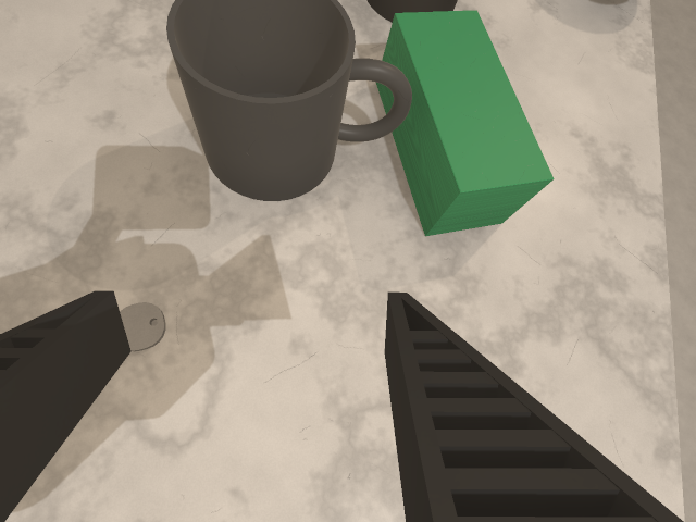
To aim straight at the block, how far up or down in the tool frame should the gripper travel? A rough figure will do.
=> Offset is 3 cm up.
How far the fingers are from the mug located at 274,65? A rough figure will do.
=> 20 cm in a straight line.
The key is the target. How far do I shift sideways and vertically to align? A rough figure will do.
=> You'd go 8 cm left and 6 cm down.
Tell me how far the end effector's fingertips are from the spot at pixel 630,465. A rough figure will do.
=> Around 23 cm to the spot at pixel 630,465.
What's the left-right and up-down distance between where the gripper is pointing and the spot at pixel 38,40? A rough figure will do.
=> Adjust 18 cm left and 7 cm up.
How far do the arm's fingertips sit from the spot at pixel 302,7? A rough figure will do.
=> Roughly 18 cm.
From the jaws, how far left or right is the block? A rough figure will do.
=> Just about 8 cm right.
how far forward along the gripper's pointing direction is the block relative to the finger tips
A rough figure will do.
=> 14 cm or so.
